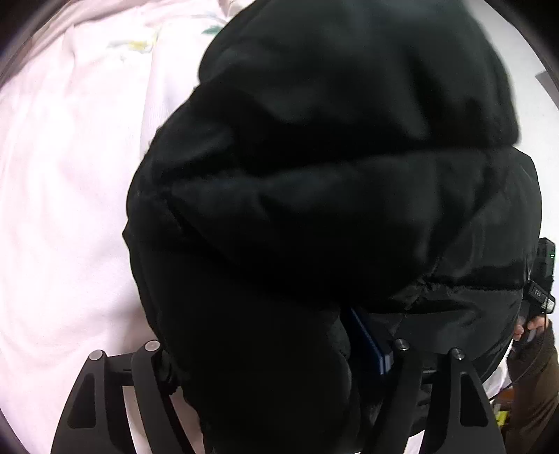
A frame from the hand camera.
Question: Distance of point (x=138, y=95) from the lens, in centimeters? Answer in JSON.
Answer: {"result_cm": 12.0}

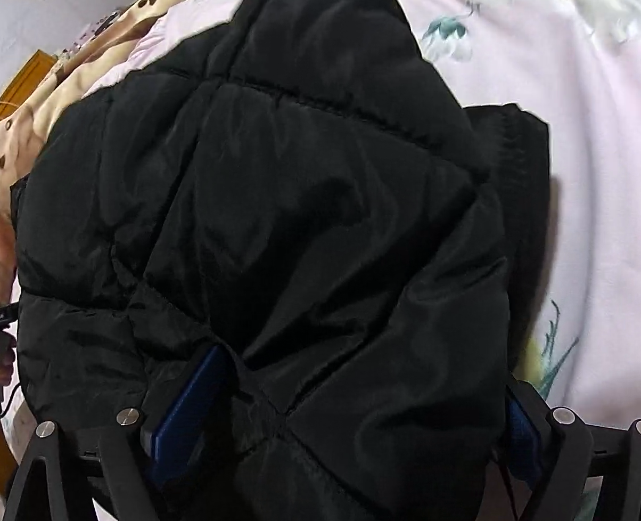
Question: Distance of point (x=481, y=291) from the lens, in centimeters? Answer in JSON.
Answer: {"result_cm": 7.7}

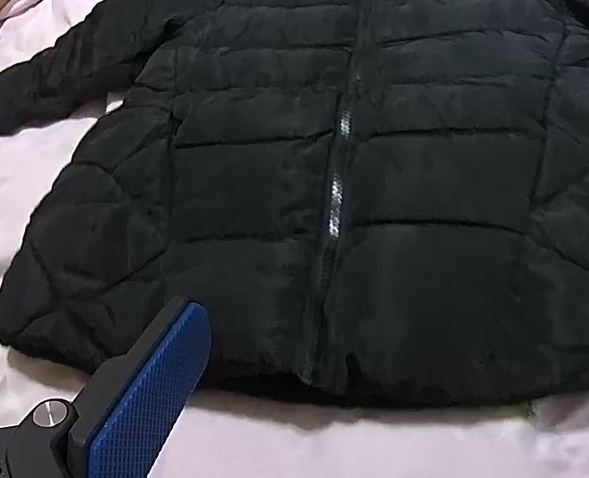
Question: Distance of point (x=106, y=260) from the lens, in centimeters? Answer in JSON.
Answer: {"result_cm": 34.3}

